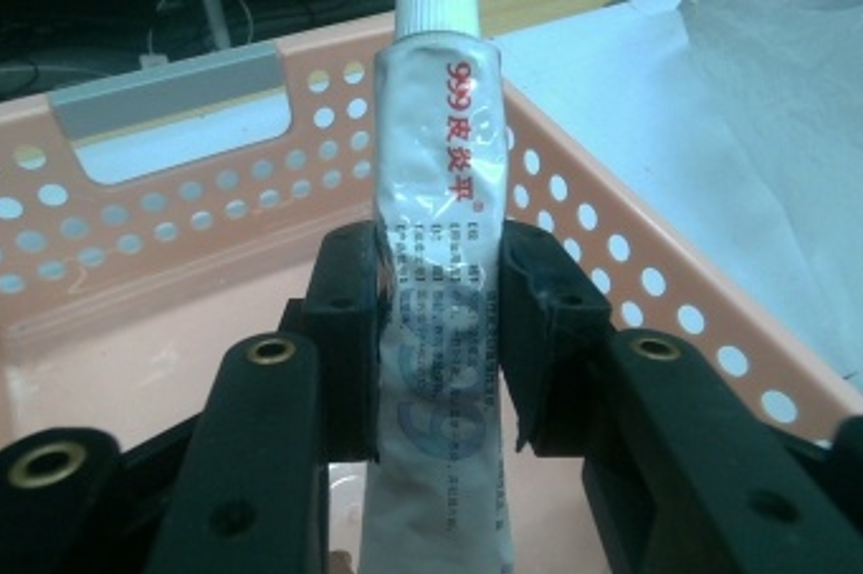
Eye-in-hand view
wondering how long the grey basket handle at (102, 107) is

Probably 7.7 centimeters.

